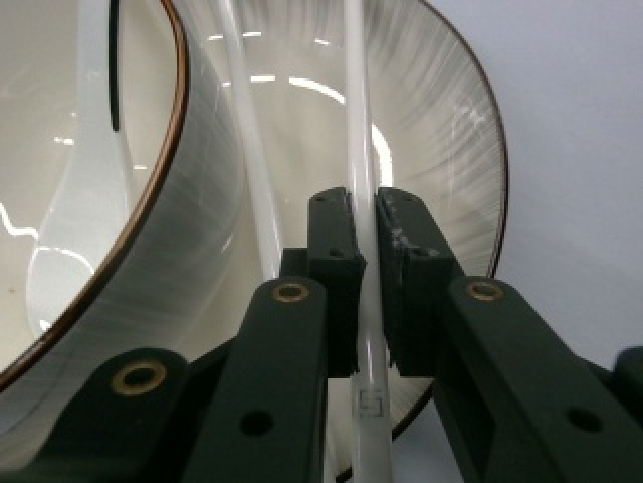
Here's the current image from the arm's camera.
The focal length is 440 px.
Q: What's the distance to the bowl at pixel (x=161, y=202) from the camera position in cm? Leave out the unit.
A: 7.3
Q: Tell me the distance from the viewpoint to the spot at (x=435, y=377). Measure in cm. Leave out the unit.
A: 8.3
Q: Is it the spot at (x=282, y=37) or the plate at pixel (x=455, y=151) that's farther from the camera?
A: spot at (x=282, y=37)
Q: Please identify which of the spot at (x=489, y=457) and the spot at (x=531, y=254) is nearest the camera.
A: spot at (x=489, y=457)
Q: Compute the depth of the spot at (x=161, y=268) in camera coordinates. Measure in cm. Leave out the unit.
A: 7.9
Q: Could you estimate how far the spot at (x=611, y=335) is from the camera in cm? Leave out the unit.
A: 11.1
